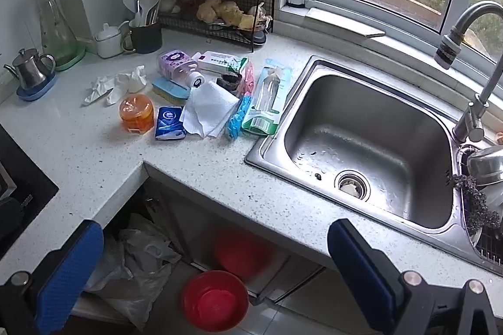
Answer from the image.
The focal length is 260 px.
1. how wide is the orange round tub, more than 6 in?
no
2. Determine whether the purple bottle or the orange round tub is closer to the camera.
the orange round tub
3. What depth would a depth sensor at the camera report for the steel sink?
26.3 in
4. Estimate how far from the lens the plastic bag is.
32.6 in
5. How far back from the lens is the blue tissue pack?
18.8 in
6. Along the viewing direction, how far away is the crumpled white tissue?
18.4 in
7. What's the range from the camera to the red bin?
34.0 in
